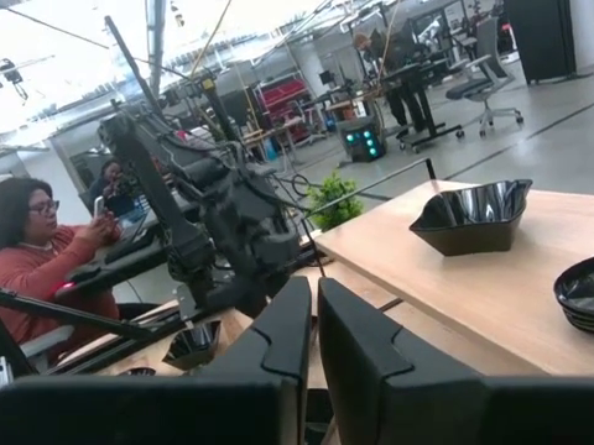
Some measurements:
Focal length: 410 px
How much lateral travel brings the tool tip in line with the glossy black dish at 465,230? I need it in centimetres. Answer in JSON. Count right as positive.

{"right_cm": 14.3}

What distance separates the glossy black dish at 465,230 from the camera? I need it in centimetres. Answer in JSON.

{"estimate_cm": 32.6}

